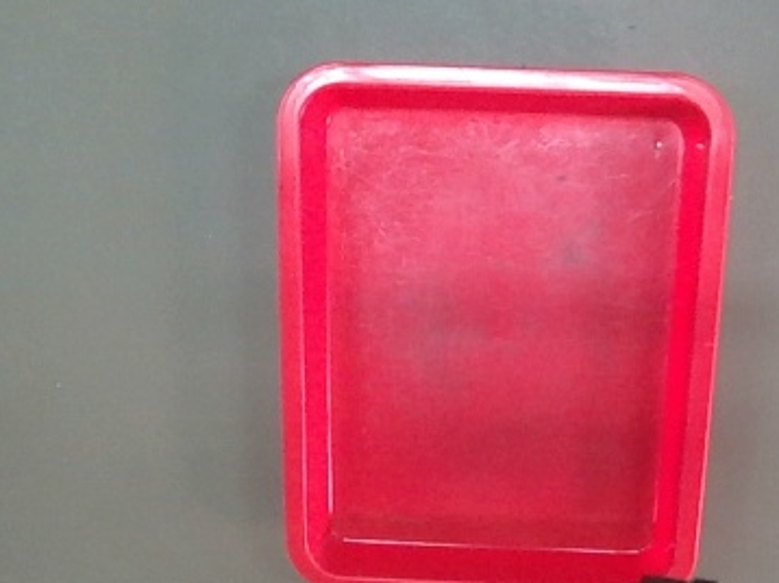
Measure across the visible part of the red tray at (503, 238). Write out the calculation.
Actual size ≈ 26.2 cm
Opposite edges: (281, 327), (714, 341)
Size in pixels = √((714 - 281)² + (341 - 327)²) = 433 px
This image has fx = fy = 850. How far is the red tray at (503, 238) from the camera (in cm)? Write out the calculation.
Distance = focal length · actual size / size in pixels = 850 · 26.2 / 433 = 51.4 cm
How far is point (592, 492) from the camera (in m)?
0.560
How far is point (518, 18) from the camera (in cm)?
50.0
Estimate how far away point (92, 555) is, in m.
0.582
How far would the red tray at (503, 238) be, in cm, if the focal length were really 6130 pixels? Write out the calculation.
Distance = focal length · actual size / size in pixels = 6130 · 26.2 / 433 = 370.9 cm
